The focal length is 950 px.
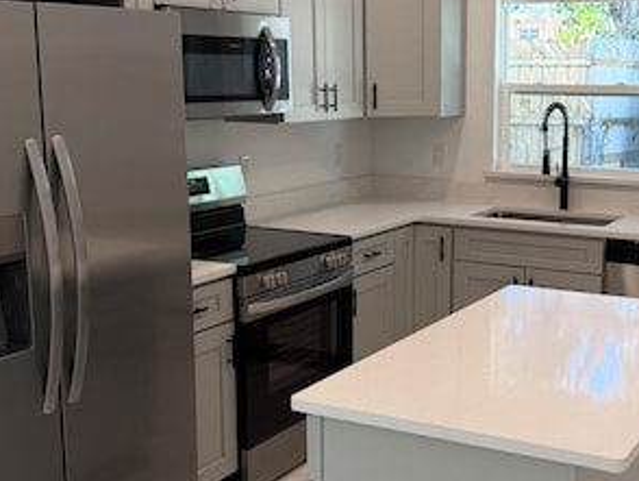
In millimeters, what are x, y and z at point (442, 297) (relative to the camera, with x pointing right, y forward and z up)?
(596, 4527, -273)

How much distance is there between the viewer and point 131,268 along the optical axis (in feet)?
8.62

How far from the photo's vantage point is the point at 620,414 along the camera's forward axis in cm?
180

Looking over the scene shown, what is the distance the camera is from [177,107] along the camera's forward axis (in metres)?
2.73

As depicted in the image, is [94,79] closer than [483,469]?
No

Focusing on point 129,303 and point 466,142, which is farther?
point 466,142

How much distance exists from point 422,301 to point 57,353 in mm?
2436

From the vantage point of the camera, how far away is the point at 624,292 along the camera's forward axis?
4064 mm

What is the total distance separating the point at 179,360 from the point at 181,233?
1.22 feet

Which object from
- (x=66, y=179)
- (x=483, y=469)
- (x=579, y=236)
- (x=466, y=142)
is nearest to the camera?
(x=483, y=469)

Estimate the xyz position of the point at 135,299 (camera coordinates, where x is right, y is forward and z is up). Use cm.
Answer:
(-49, 265, -16)

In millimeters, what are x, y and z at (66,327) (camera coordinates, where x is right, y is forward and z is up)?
(-624, 2448, -217)

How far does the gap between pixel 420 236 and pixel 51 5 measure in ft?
8.21

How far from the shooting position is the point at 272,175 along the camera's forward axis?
14.7 feet

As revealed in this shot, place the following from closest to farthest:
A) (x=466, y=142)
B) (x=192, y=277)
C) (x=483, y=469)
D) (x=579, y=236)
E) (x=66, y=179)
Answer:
(x=483, y=469) < (x=66, y=179) < (x=192, y=277) < (x=579, y=236) < (x=466, y=142)

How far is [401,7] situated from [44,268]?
8.83 feet

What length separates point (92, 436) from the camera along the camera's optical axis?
8.50ft

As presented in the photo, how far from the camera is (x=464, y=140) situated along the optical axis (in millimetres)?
4972

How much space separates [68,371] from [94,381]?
4.7 inches

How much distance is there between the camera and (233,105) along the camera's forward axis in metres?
3.63

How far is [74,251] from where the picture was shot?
240 cm

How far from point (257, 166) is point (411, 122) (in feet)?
3.62

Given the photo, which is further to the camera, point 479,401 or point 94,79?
point 94,79
